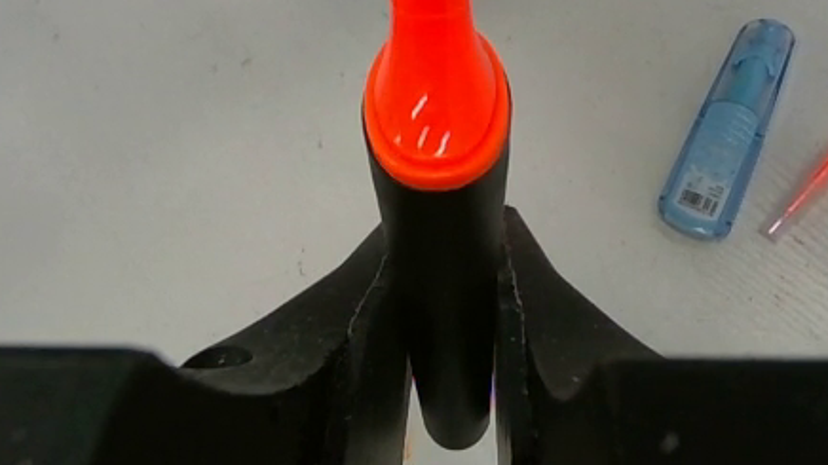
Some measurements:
In reality, the blue highlighter near (709,177) is 2.3 centimetres wide.
The longest measurement of the blue highlighter near (709,177) is around 8.7 centimetres.
Looking at the blue highlighter near (709,177) and the small orange cap near (435,107), what sits nearer the lens is the small orange cap.
